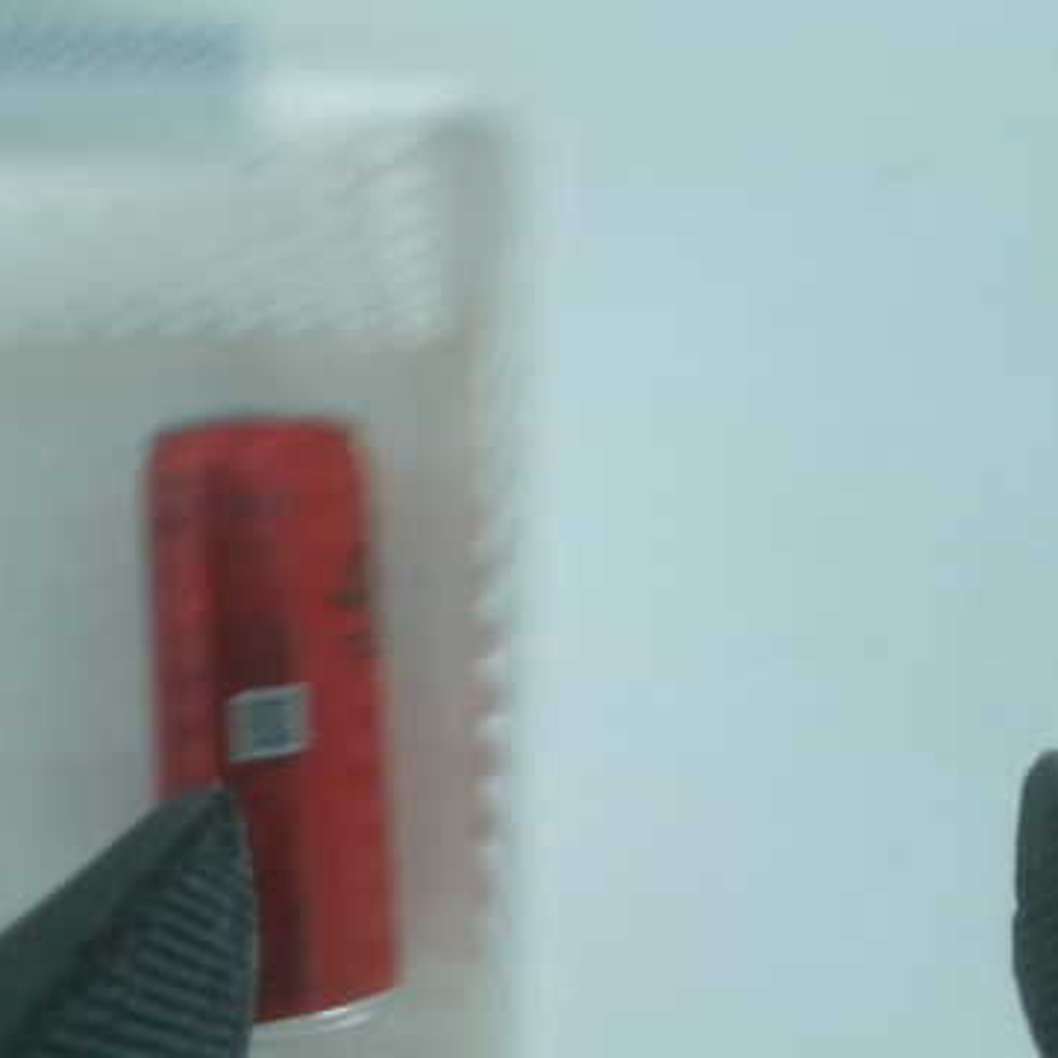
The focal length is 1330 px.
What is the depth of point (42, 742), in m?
0.344
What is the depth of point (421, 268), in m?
0.334
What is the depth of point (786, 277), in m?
0.413
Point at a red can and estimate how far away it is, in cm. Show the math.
Location: (268, 700)
Endpoints: (156, 727), (381, 713)
Apparent size = sqrt((381 - 156)^2 + (727 - 713)^2) = 225 px
Physical size: about 4.9 cm
Depth = focal length * physical size / apparent size = 1330 * 4.9 / 225 = 29.0 cm
